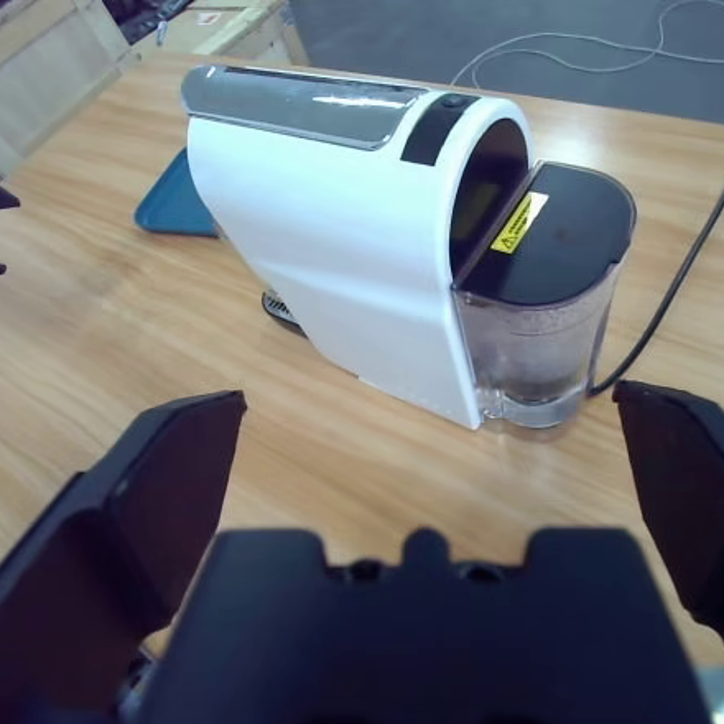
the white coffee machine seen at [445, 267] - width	0.261 m
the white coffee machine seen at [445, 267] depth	0.247 m
